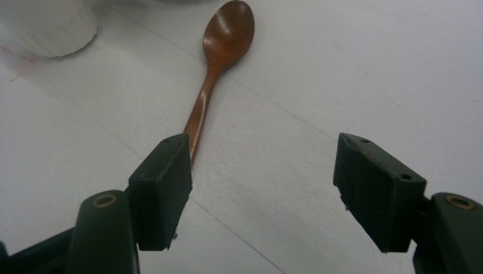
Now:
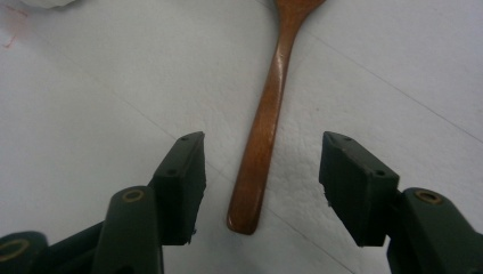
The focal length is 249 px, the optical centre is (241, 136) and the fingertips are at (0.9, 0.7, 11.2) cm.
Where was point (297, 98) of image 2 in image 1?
[219, 118]
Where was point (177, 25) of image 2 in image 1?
[140, 71]
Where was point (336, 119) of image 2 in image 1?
[246, 132]
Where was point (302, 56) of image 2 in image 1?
[225, 92]
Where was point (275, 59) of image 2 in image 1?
[201, 90]
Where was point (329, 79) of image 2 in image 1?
[243, 106]
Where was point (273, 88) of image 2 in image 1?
[199, 108]
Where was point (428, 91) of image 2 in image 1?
[313, 116]
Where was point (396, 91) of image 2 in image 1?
[290, 115]
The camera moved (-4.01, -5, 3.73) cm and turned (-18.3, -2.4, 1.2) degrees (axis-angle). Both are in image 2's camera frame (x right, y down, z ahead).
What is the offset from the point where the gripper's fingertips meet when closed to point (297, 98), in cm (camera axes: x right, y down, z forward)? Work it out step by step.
In image 1: (219, 118)
Lens distortion: small
Corrected for the turn = (219, 118) rotated by (18.3, 2.4, -1.2) degrees = (227, 34)
Parallax in x = 227 - 297 = -70 px
Pixels from centre = 227 - 241 = -14 px
Depth = (focal length × move right - pixels from centre × move ahead) / parallax = (249 × (-4.01) - (-14) × 3.73) / (-70) = (-998.49 - (-52.22)) / (-70) = -946.27 / (-70) = 13.5 cm
Right of the camera = (x - centre x) × depth / focal length = (297 - 241) × 13.5 / 249 = 3.0 cm
Down from the camera = (y - centre y) × depth / focal length = (98 - 136) × 13.5 / 249 = -2.1 cm
Offset = (right, down, depth) - fingertips = (3.0, -2.1, 13.5) - (0.9, 0.7, 11.2) = (2.1, -2.8, 2.3) cm
Between the fingers? no
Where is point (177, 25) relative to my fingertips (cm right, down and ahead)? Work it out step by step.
In image 1: (140, 71)
Lens distortion: small
Corrected for the turn = (140, 71) rotated by (18.3, 2.4, -1.2) degrees = (136, -21)
Parallax in y = -21 - 25 = -46 px
Pixels from centre = -21 - 136 = -157 px
Depth = (focal length × move down - pixels from centre × move ahead) / parallax = (249 × (-5) - (-157) × 3.73) / (-46) = (-1245 - (-585.61)) / (-46) = -659.39 / (-46) = 14.3 cm
Right of the camera = (x - centre x) × depth / focal length = (177 - 241) × 14.3 / 249 = -3.7 cm
Down from the camera = (y - centre y) × depth / focal length = (25 - 136) × 14.3 / 249 = -6.4 cm
Offset = (right, down, depth) - fingertips = (-3.7, -6.4, 14.3) - (0.9, 0.7, 11.2) = (-4.6, -7.1, 3.1) cm
Between the fingers? no
